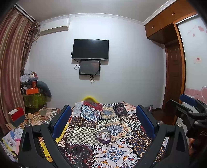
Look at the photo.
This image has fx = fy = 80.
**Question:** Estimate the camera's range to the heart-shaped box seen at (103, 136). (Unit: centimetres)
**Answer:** 41.2

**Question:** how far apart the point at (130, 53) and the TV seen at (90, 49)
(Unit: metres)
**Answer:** 0.895

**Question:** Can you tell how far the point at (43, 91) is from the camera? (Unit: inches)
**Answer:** 51.9

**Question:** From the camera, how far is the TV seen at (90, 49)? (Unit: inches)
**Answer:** 58.0

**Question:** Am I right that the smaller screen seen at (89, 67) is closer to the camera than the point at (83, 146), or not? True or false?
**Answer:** false

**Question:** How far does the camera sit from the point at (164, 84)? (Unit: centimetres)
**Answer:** 181.1

